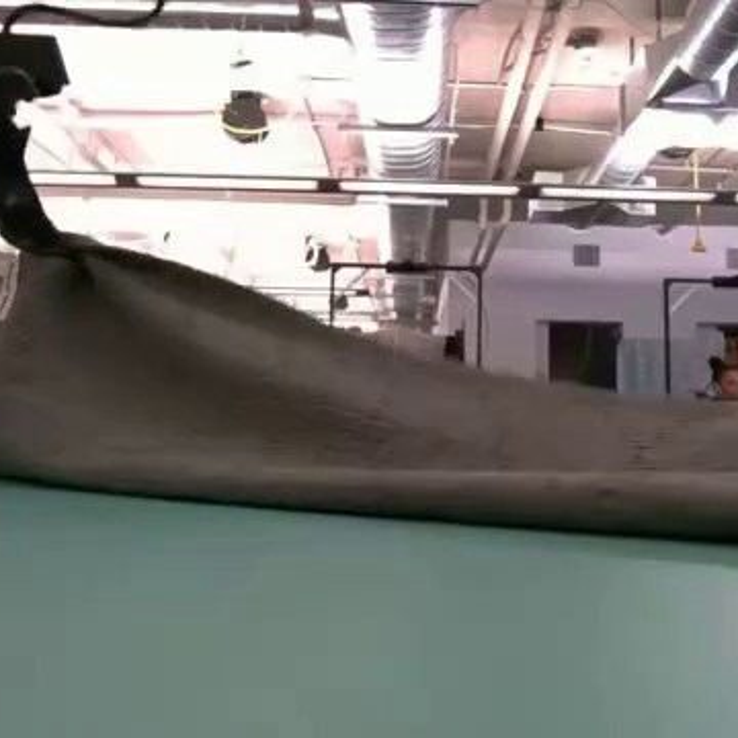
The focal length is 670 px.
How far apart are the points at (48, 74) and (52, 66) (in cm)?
0.7
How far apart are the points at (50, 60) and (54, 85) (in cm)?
3.2
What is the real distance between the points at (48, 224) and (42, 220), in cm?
0.5
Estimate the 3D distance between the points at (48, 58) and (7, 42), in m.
0.024
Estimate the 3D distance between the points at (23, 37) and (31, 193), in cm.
10.1
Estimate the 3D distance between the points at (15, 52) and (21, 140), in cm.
5.7
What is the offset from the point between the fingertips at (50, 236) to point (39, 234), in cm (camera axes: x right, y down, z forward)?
-0.2, 0.0, -0.9
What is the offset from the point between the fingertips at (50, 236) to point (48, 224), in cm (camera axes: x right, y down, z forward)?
0.2, -0.7, -0.7
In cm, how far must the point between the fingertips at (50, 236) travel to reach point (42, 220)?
1.4
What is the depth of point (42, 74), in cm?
45.5
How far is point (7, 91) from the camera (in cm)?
38.4
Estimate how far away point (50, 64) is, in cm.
45.8
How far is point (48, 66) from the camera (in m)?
0.457
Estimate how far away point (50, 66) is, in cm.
45.8
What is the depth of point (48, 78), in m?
0.468
